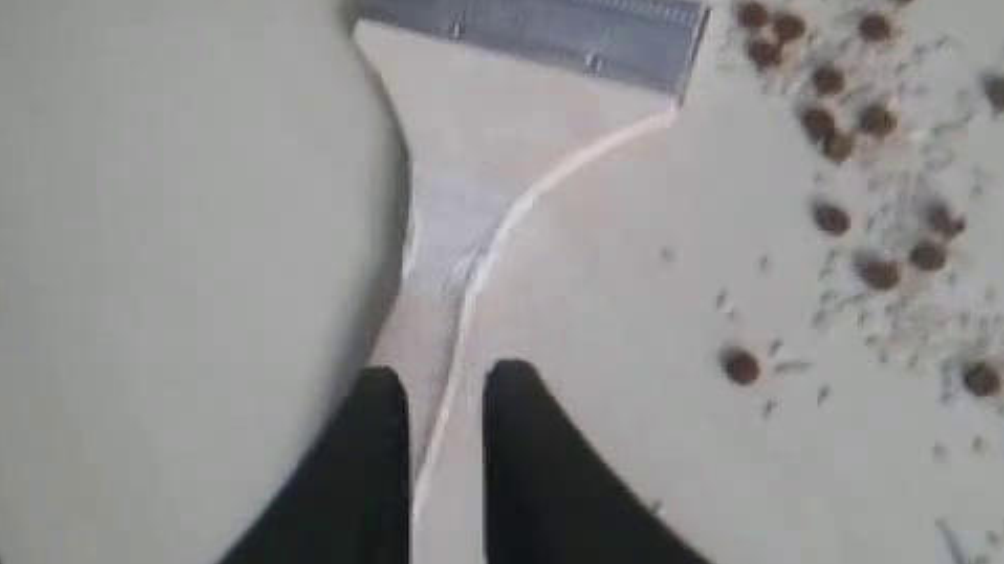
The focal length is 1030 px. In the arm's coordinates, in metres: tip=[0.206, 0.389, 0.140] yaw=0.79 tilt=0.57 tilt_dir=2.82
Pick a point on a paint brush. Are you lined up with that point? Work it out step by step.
Paint brush: at (527, 30)
Spot straight below the gripper: (583, 370)
Error right in the image ≈ -0.014 m
Error up in the image ≈ 0.091 m
Image right, in the arm's axes = (cos(yaw), sin(yaw)) = (cos(0.79), sin(0.79)) = (0.704, 0.710)
Image up, in the arm's axes = (-sin(yaw), cos(yaw)) = (-0.710, 0.704)
Move = error right * image right + error up * image up = -0.014 * (0.704, 0.710) + 0.091 * (-0.710, 0.704) = (-0.074, 0.054) m
Target = tip + move = (0.206, 0.389) + (-0.074, 0.054) = (0.132, 0.443) m
Length of the move = sqrt((-0.074)^2 + 0.054^2) = 0.092 m
Lined up (within 0.02 m)? 0.092 >= 0.02, so no
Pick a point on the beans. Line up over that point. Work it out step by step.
Beans: at (877, 120)
Spot straight below the gripper: (583, 370)
Error right in the image ≈ 0.073 m
Error up in the image ≈ 0.064 m
Image right, in the arm's axes = (cos(yaw), sin(yaw)) = (cos(0.79), sin(0.79)) = (0.704, 0.710)
Image up, in the arm's axes = (-sin(yaw), cos(yaw)) = (-0.710, 0.704)
Move = error right * image right + error up * image up = 0.073 * (0.704, 0.710) + 0.064 * (-0.710, 0.704) = (0.006, 0.097) m
Target = tip + move = (0.206, 0.389) + (0.006, 0.097) = (0.212, 0.486) m
Length of the move = sqrt(0.006^2 + 0.097^2) = 0.097 m
Already lined up (within 0.02 m)? 0.097 >= 0.02, so no
